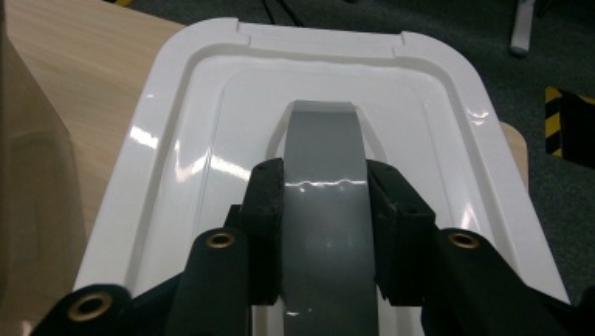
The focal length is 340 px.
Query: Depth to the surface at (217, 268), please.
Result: Roughly 0.063 m.
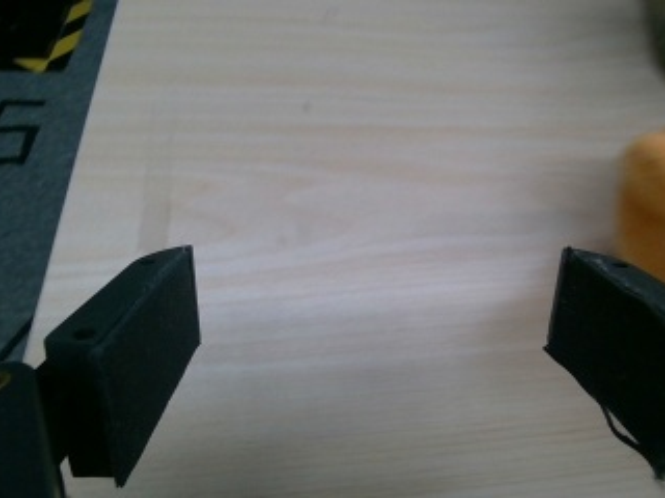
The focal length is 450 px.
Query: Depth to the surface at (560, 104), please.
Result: Roughly 0.223 m.
